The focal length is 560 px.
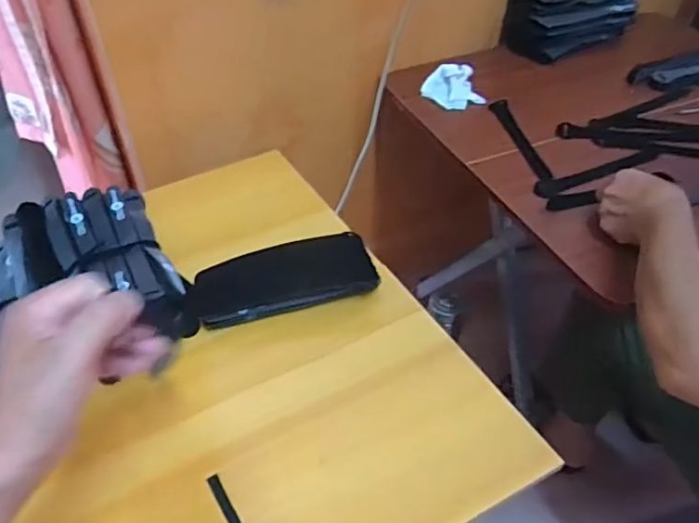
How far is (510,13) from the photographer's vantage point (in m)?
1.002

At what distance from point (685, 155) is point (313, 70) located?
54.1 cm

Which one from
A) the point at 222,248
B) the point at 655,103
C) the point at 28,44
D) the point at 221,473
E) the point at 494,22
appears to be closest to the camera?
the point at 221,473

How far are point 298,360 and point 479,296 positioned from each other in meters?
0.649

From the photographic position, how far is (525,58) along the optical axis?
0.989 m

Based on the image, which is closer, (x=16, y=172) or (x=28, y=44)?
(x=28, y=44)

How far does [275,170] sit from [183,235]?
0.580 ft

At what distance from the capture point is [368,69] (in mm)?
945

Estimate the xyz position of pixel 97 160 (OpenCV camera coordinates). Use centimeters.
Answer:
(-43.9, -17.3, 95.4)

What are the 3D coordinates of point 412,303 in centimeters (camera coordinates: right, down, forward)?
(6.9, 4.9, 64.5)

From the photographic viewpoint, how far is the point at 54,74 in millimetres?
829

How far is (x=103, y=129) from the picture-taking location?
0.923m

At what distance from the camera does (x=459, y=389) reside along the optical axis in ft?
1.878

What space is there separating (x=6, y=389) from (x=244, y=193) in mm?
523

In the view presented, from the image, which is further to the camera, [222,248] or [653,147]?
[653,147]

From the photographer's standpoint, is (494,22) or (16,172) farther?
(16,172)

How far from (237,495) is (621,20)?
3.234ft

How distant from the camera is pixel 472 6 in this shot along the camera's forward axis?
94.5 cm

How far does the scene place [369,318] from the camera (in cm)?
63.4

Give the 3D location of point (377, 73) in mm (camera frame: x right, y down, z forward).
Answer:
(41, -303, 947)

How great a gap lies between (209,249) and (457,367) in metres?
0.342

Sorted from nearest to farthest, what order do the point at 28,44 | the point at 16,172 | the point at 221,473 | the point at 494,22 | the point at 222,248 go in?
the point at 221,473 < the point at 222,248 < the point at 28,44 < the point at 494,22 < the point at 16,172

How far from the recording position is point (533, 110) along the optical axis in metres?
0.882
